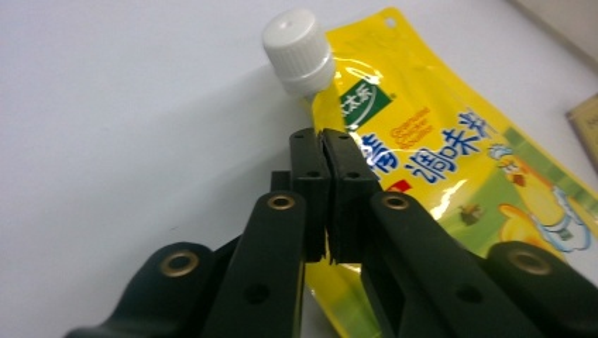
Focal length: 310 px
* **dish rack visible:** no
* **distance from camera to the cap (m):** 0.101
